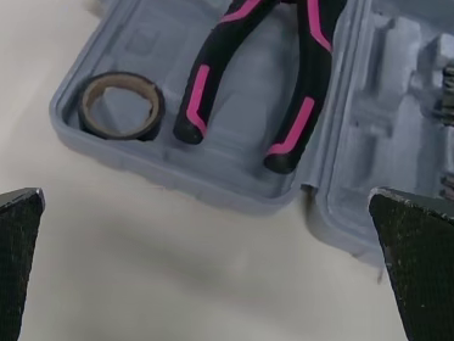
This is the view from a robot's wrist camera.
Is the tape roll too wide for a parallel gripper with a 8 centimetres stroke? no
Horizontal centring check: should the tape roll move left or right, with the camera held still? right
